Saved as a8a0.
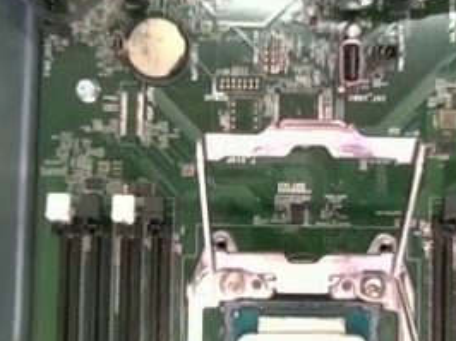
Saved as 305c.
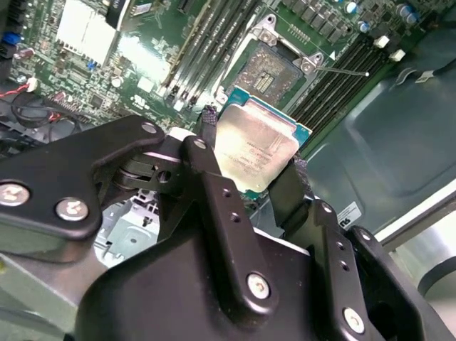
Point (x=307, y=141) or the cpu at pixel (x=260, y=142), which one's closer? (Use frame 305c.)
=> The cpu at pixel (x=260, y=142)
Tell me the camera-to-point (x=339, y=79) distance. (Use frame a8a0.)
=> 23.0cm
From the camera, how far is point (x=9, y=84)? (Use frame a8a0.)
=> 21.9cm
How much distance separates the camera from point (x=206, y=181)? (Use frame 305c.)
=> 8.7cm
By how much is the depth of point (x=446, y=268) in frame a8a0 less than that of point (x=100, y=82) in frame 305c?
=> 5.9cm
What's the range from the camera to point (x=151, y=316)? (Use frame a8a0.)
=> 22.8cm
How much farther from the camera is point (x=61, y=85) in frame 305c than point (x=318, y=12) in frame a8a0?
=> 5.3cm
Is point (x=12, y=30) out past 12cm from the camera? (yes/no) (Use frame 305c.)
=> Yes
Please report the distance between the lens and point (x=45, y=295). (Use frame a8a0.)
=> 23.3cm
